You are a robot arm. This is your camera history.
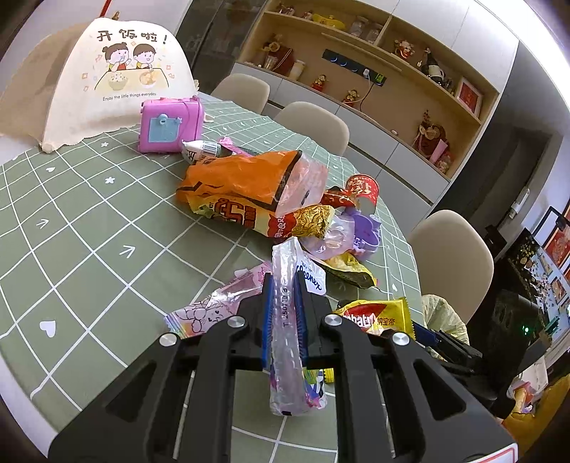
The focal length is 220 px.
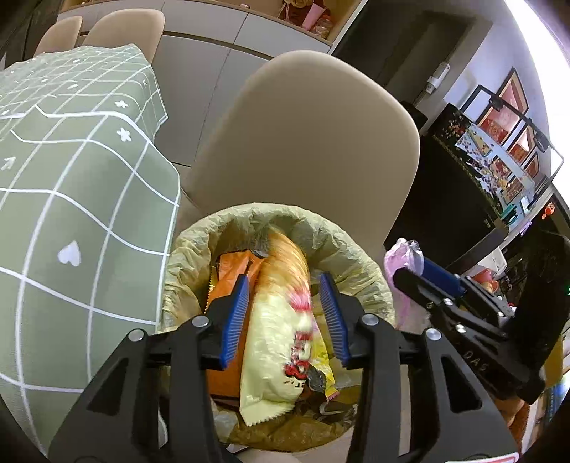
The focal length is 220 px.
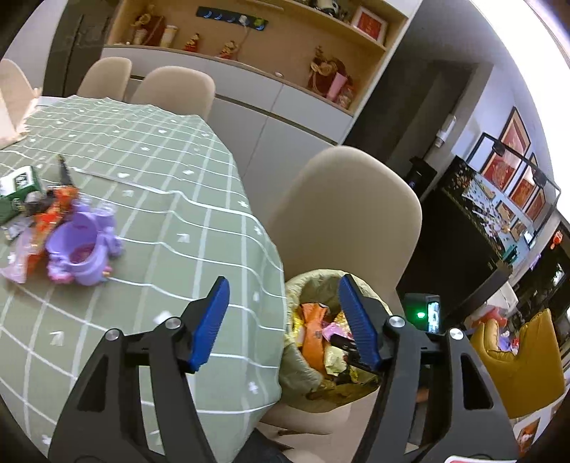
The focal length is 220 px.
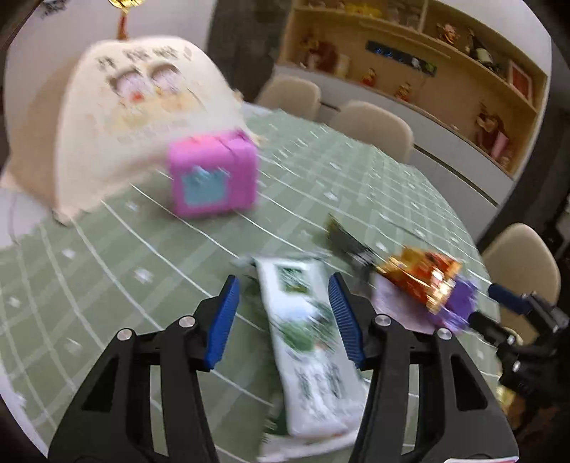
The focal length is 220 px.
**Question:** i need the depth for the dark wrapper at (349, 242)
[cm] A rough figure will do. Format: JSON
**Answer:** {"value_cm": 24}

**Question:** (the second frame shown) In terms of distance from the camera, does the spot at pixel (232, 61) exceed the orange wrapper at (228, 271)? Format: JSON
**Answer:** {"value": true}

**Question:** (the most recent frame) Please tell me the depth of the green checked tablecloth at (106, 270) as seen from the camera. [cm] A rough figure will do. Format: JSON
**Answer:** {"value_cm": 15}

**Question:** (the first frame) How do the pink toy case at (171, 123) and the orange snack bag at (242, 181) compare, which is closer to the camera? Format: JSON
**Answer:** {"value": "orange snack bag"}

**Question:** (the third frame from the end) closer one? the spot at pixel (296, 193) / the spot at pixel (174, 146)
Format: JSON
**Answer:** {"value": "spot at pixel (296, 193)"}

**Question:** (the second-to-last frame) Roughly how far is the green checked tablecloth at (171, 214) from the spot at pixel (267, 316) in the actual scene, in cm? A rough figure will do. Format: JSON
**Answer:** {"value_cm": 17}

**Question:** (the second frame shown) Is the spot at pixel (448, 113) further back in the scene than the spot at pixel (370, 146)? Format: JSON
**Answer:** {"value": true}

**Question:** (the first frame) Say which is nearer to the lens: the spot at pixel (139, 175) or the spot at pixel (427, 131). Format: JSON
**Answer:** {"value": "spot at pixel (139, 175)"}

